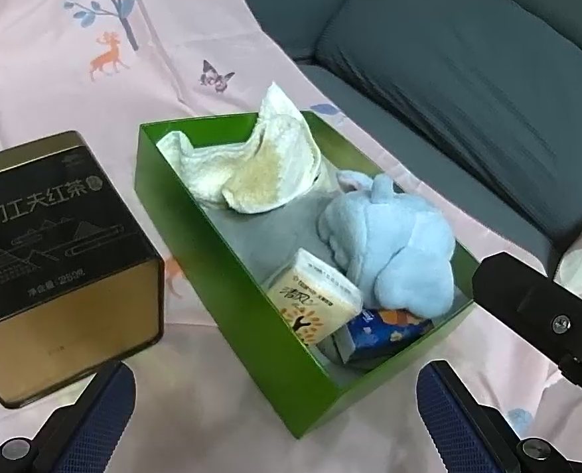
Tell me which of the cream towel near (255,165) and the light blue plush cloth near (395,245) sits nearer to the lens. The light blue plush cloth
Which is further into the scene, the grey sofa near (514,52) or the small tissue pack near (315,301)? The grey sofa
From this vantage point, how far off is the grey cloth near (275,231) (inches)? 13.5 inches
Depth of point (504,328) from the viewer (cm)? 37.8 centimetres
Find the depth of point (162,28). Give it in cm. 51.7 centimetres
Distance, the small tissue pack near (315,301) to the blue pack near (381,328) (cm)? 6.6 centimetres
